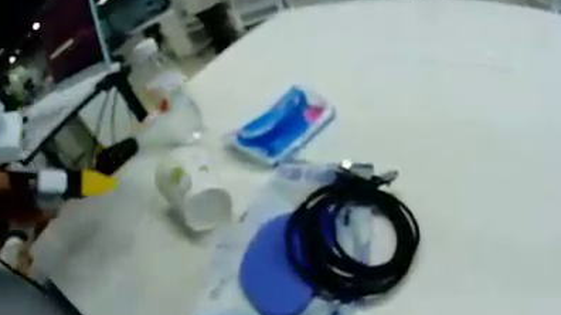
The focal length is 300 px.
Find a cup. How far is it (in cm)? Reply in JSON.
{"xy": [187, 182], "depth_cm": 29.6}
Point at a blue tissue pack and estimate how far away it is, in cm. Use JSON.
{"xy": [291, 122], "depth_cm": 38.4}
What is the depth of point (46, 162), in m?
1.353
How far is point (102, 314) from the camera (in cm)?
28.6
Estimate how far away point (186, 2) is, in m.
2.832
